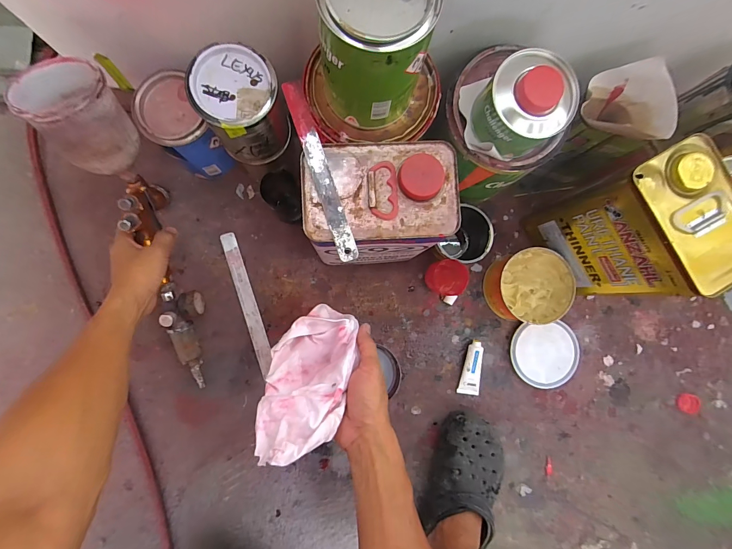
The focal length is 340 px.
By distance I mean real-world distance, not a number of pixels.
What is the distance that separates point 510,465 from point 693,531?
0.35m

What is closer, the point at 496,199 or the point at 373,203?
the point at 373,203

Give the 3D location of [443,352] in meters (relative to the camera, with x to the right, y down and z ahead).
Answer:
(0.137, 0.138, 0.604)

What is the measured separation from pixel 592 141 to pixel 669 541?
0.71m

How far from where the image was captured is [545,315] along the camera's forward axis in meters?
0.58

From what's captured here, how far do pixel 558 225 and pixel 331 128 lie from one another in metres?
0.38

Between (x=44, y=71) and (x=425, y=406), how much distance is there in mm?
700

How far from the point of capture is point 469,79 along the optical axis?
0.45 meters

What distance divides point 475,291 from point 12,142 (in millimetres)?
834

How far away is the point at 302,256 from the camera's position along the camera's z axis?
60.1 centimetres

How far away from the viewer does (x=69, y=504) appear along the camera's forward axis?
0.815ft

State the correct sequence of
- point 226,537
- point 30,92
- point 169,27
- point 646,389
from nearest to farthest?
point 30,92 < point 169,27 < point 226,537 < point 646,389

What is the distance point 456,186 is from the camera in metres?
0.37

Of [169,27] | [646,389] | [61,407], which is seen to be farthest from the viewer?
[646,389]

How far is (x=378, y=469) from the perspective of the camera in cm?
35.6

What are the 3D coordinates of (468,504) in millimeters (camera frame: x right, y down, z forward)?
(152, 342, 504)

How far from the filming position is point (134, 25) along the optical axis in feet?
1.49

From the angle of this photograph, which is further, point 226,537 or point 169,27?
point 226,537

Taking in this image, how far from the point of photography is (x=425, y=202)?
0.37 metres

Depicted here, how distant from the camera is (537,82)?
1.236ft

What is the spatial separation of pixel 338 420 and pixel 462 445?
280 mm

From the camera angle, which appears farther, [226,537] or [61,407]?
[226,537]

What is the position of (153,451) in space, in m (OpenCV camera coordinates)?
(-0.351, 0.292, 0.559)
